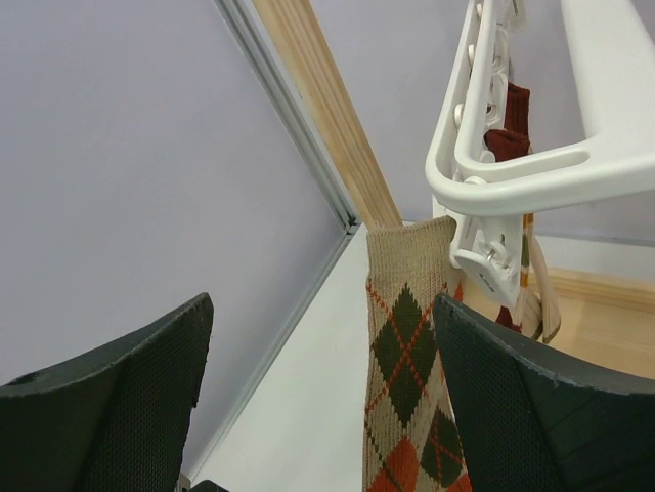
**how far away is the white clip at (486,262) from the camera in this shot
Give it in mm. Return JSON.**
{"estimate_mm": 179}

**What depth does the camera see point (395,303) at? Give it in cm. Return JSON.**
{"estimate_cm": 18.1}

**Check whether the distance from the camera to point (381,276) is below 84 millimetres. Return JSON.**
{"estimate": false}

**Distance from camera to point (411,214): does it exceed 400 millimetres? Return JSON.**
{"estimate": true}

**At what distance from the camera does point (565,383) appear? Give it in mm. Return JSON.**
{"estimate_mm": 69}

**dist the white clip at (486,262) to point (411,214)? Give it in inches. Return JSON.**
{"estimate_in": 26.8}

